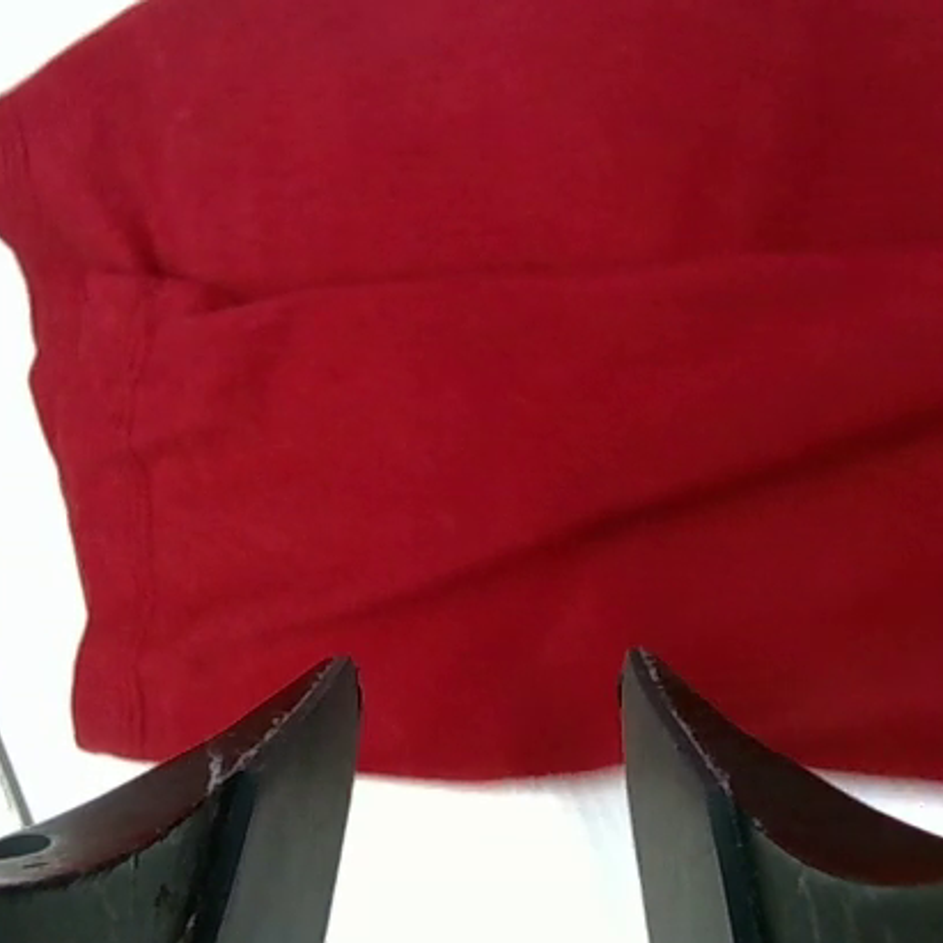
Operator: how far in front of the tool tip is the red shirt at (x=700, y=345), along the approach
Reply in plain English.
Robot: In the pointing direction, the distance still to close between the jaws and the red shirt at (x=700, y=345) is 7.2 cm.
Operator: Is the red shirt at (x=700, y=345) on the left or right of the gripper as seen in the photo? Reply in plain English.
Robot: From the hand's current position, the red shirt at (x=700, y=345) is to the right.
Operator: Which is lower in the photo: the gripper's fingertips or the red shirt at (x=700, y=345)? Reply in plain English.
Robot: In the photo, the gripper's fingertips appear lower than the red shirt at (x=700, y=345).
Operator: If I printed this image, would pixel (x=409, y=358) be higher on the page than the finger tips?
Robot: Yes.
